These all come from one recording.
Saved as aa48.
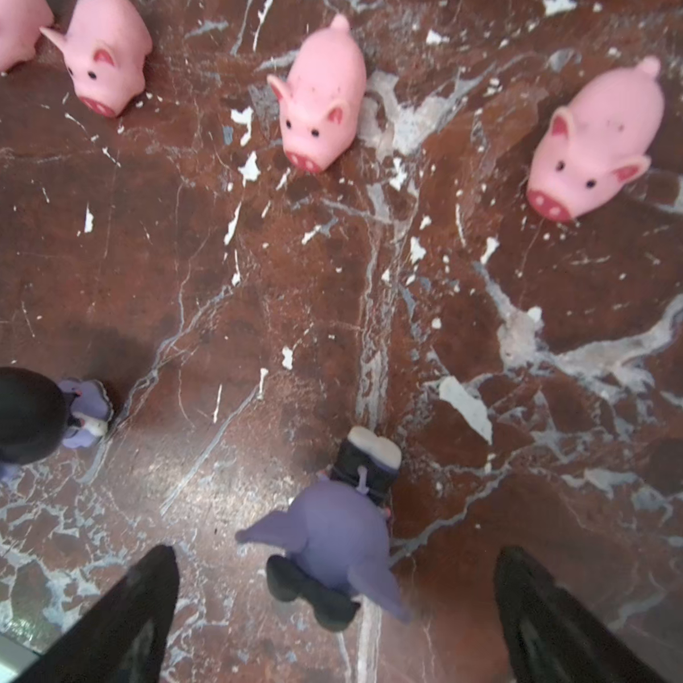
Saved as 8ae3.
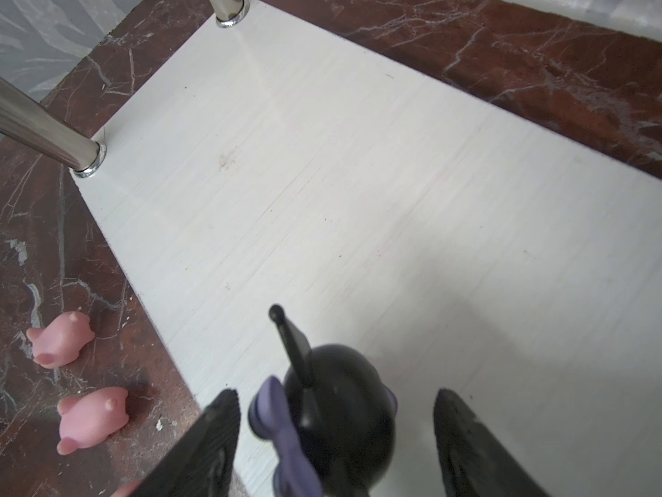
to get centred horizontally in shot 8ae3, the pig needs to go right.
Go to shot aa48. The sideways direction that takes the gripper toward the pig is right.
